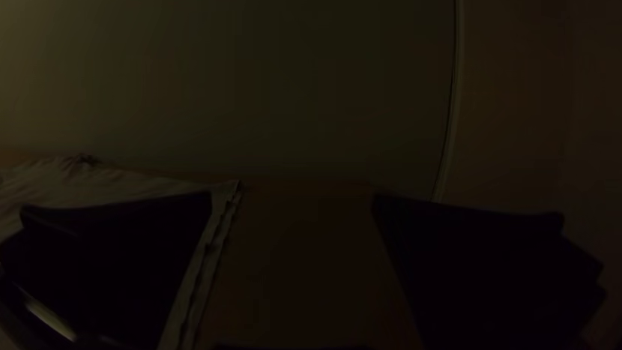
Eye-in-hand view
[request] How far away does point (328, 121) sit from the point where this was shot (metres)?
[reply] 0.590 m
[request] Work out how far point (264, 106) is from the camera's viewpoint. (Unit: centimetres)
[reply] 55.2 cm
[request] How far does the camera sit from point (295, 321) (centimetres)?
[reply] 21.9 cm
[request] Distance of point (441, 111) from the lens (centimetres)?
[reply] 63.8 cm
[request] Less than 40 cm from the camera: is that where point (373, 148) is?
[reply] no
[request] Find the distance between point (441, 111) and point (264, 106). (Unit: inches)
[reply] 18.8 in
